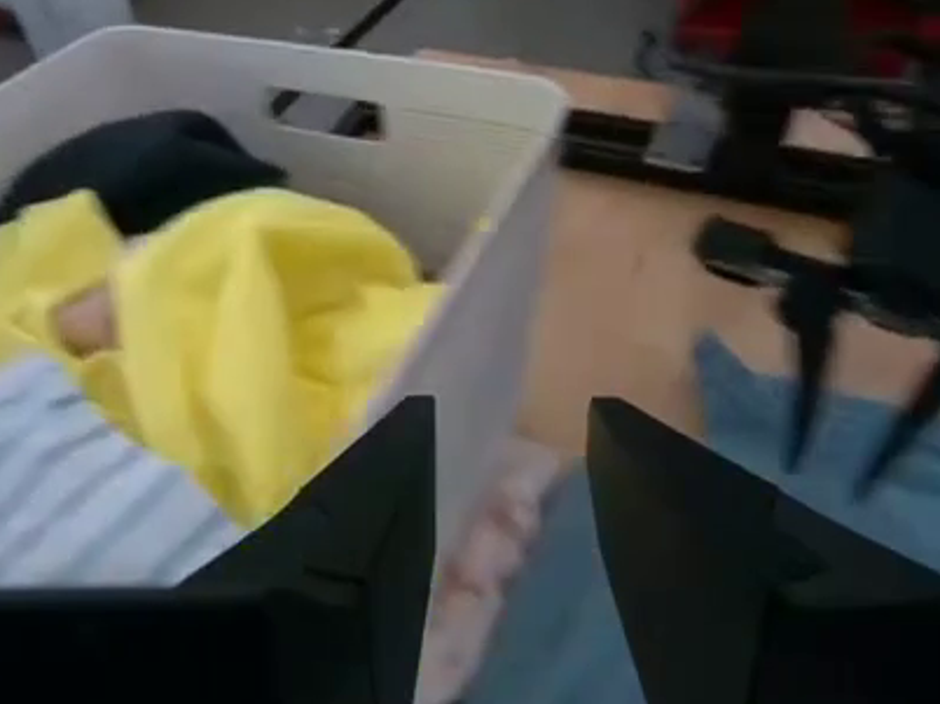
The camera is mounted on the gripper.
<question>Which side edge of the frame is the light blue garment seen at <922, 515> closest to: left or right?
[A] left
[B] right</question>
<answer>[B] right</answer>
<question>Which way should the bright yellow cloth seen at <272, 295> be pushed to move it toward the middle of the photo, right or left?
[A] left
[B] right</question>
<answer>[B] right</answer>
